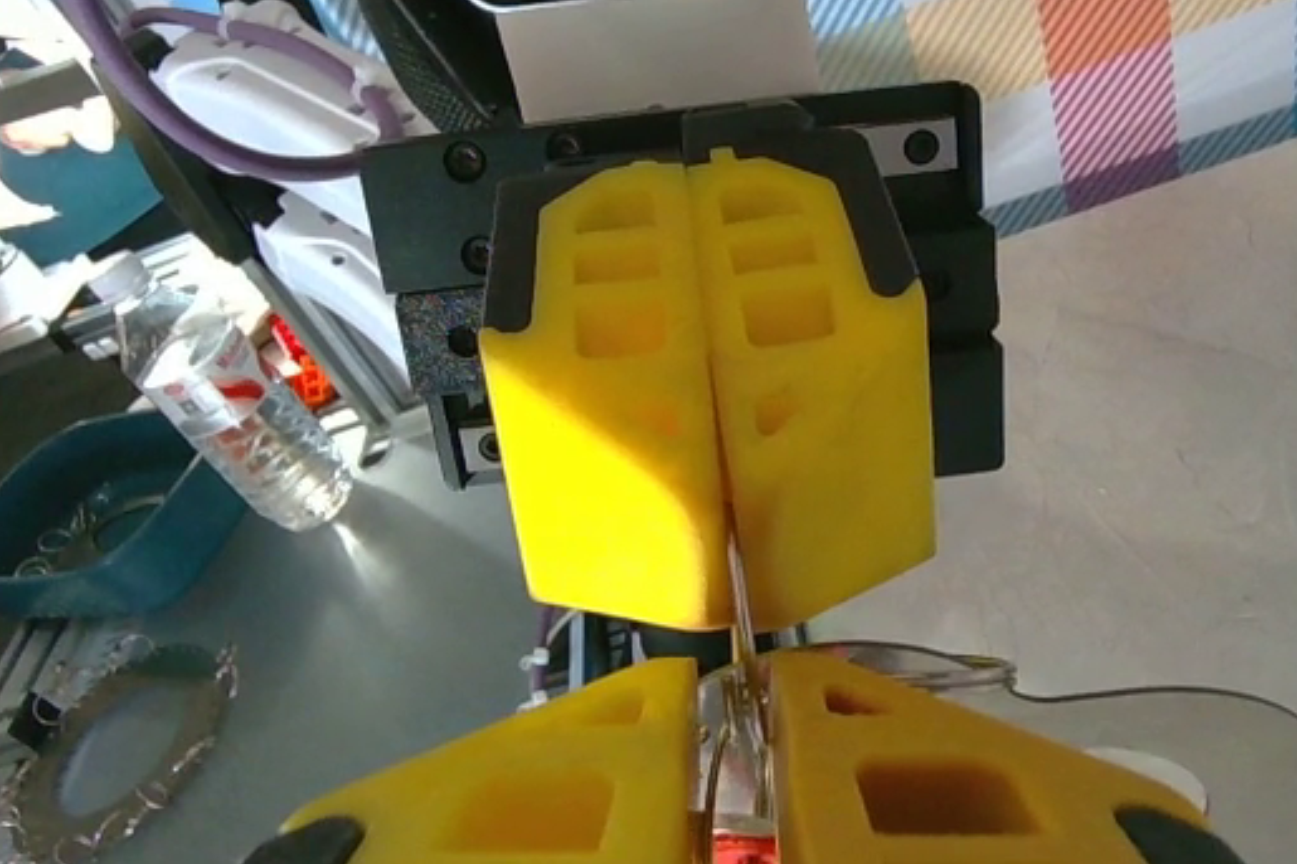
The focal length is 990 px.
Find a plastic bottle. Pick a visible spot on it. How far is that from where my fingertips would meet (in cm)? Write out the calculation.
Where the fingertips would meet: at (732, 712), depth ≈ 9.3 cm
Plastic bottle: at (187, 353), depth ≈ 63.1 cm
Forward = object depth - fingertip depth = 63.1 - 9.3 = 53.8 cm
Right of the fingertips ≈ -34.1 cm
Down from the fingertips ≈ -2.5 cm
Total distance = sqrt(forward^2 + right^2 + down^2) = sqrt(53.8^2 + (-34.1)^2 + (-2.5)^2) = 63.7 cm
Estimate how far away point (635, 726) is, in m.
0.076
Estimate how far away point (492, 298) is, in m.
0.109
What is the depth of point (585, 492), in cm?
9.9
